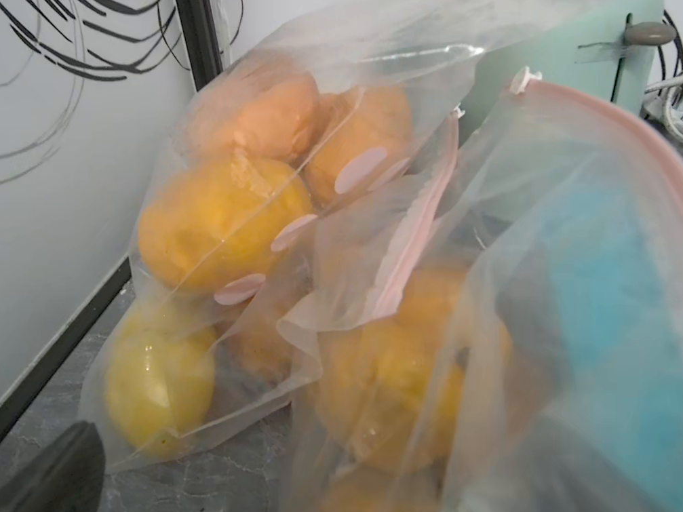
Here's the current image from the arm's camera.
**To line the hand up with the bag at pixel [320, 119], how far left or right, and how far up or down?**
right 0.6 cm, then up 0.8 cm

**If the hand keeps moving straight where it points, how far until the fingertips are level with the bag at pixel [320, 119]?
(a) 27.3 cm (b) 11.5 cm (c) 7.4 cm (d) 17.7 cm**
d

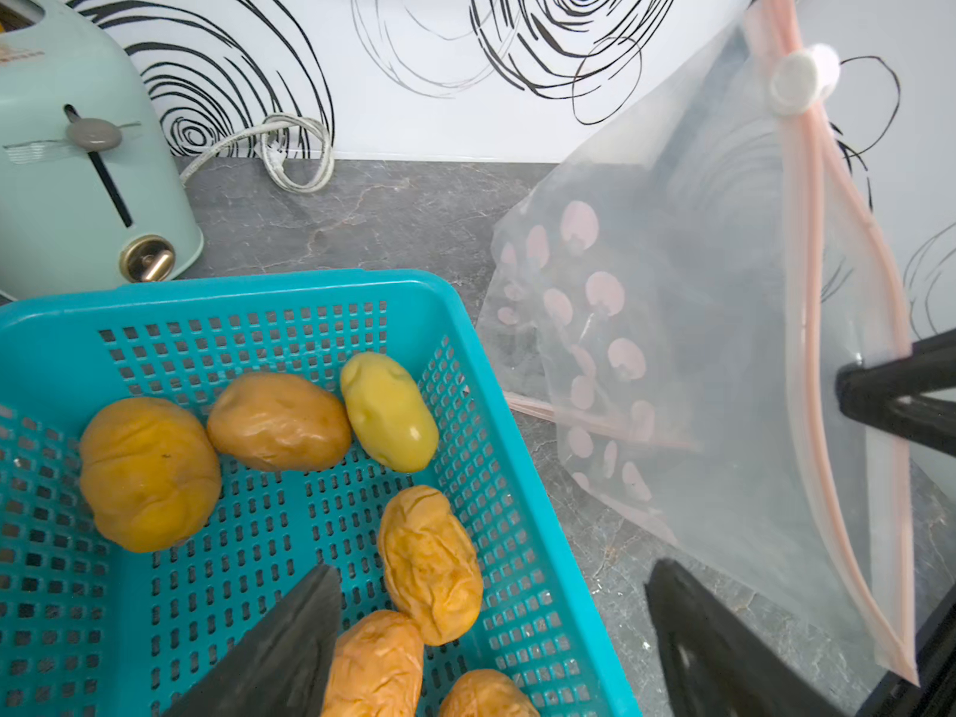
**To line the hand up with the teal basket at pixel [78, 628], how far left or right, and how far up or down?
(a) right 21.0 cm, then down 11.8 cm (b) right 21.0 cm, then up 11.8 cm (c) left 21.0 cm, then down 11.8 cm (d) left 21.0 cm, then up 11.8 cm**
c

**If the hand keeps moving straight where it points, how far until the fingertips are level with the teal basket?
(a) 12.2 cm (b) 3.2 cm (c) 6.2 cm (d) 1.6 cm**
c

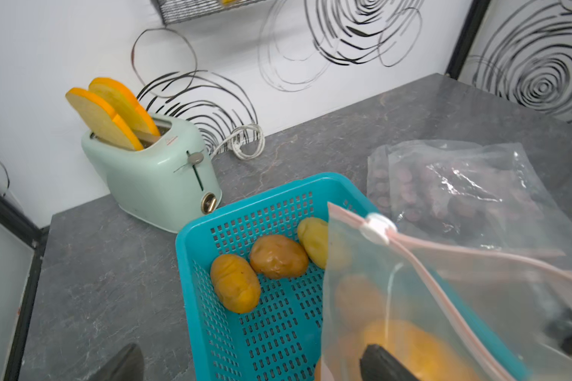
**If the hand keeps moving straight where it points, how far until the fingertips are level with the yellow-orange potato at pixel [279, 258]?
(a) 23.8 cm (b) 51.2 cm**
a

